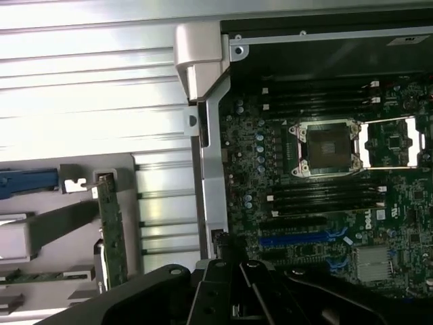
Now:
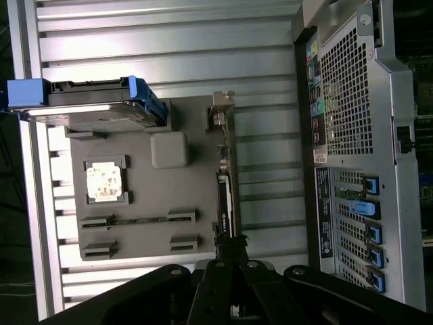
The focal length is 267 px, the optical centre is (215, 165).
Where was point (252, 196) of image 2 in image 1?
[153, 250]
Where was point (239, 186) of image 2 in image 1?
[140, 241]
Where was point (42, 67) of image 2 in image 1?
out of view
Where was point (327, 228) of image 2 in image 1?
hidden
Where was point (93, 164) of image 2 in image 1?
out of view
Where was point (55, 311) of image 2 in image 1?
out of view
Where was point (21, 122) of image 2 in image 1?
out of view
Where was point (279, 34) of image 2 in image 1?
[178, 93]
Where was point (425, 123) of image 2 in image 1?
[318, 182]
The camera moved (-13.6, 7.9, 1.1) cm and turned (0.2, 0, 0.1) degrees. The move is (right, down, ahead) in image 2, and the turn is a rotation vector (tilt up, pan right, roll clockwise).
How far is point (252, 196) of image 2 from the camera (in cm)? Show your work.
In image 1: (153, 250)
Lens distortion: small
Corrected for the turn = (153, 250) rotated by (-0.2, 0, -0.1) degrees = (153, 251)
Parallax in x = 153 − 252 = -99 px
Pixels from centre = 153 − 215 = -62 px
Depth = (focal length × move right − pixels from centre × move ahead) ÷ parallax = (267 × (-13.6) − (-62) × 1.1) ÷ (-99) = (-3631.2 − (-68.2)) ÷ (-99) = -3563 ÷ (-99) = 36.0 cm
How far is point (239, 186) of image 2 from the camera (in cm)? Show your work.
In image 1: (140, 241)
Lens distortion: small
Corrected for the turn = (140, 241) rotated by (-0.2, 0, -0.1) degrees = (140, 242)
Parallax in x = 140 − 239 = -99 px
Pixels from centre = 140 − 215 = -75 px
Depth = (focal length × move right − pixels from centre × move ahead) ÷ parallax = (267 × (-13.6) − (-75) × 1.1) ÷ (-99) = (-3631.2 − (-82.5)) ÷ (-99) = -3548.7 ÷ (-99) = 35.8 cm
